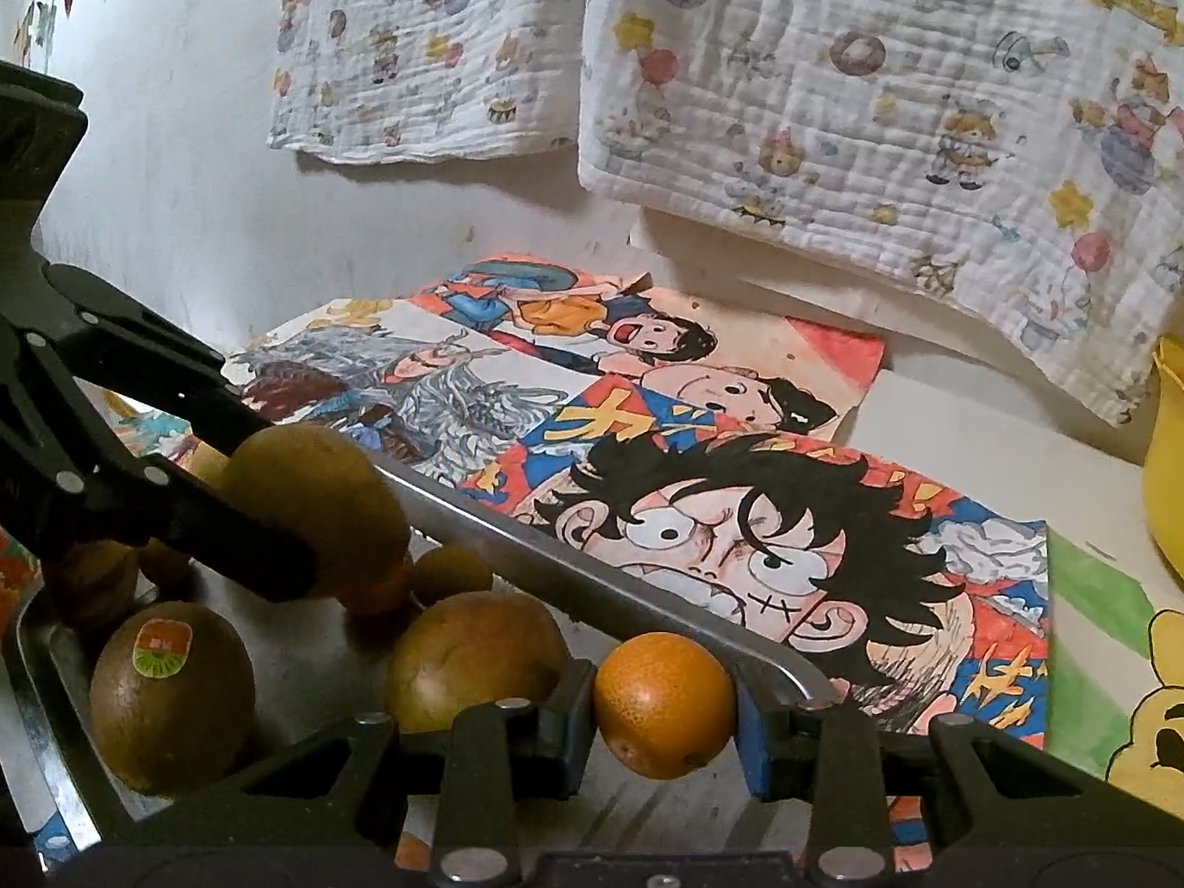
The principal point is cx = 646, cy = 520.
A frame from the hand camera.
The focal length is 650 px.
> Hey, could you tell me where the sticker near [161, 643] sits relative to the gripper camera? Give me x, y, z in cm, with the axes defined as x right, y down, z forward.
(-13.8, 3.3, 13.5)
